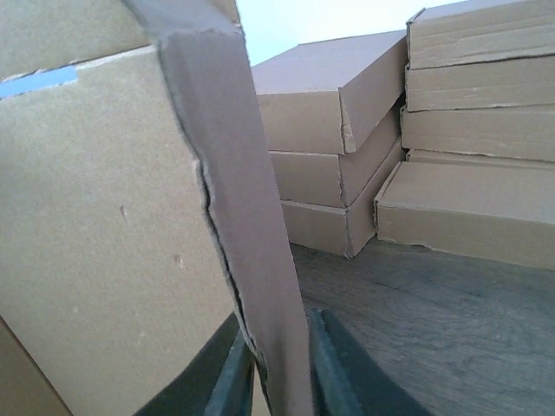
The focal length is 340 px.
After mirroring the image left-to-right, is the doubled cardboard @ (474, 30) on the left or right side? Left
The box @ (515, 82) would fall on which page of a book spread, left or right, if the image is printed mirrored? Left
